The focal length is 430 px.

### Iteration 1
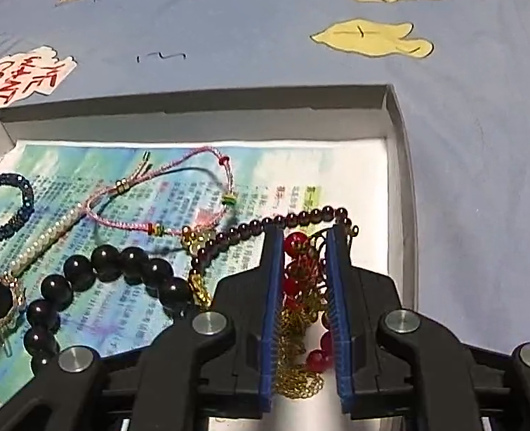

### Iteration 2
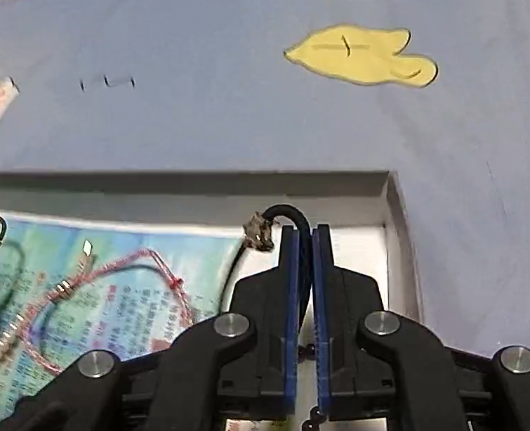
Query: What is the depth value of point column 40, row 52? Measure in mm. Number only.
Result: 348
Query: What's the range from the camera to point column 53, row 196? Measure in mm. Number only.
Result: 206
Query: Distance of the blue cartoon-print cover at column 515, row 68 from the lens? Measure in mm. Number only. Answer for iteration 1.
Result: 260
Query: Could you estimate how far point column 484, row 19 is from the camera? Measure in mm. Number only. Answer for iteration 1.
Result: 321
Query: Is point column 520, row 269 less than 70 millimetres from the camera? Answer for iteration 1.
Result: No
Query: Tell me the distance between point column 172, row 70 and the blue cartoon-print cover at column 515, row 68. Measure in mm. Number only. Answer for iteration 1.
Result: 268
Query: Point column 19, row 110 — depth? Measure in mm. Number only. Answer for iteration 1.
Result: 276
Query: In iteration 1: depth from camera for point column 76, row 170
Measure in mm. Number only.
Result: 259
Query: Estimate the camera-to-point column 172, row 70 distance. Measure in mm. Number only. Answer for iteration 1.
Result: 331
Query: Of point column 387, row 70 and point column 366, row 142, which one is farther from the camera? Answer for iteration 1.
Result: point column 387, row 70
